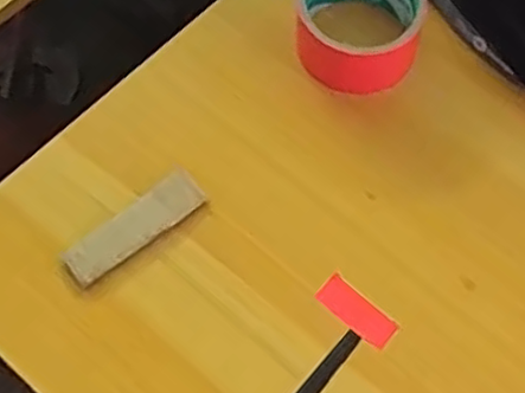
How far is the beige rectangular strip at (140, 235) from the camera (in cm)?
43.8
